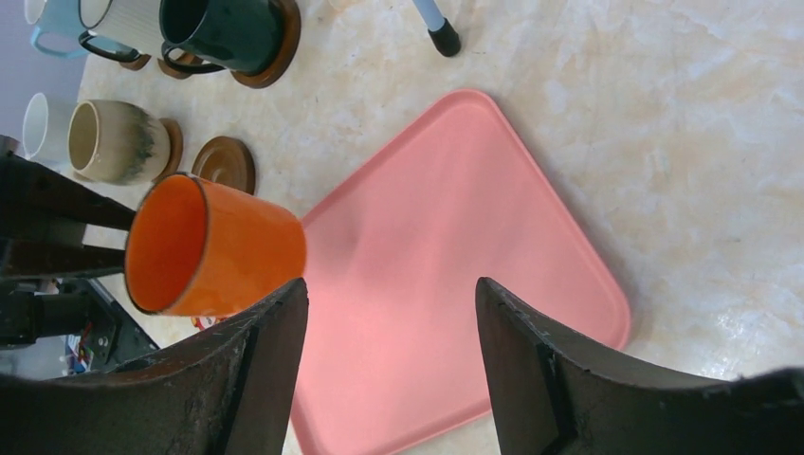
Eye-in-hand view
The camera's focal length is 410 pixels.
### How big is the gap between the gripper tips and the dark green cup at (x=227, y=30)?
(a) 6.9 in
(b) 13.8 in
b

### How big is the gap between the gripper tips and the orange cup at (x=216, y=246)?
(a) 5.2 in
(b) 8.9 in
a

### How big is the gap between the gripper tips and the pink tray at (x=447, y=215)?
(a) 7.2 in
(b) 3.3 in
a

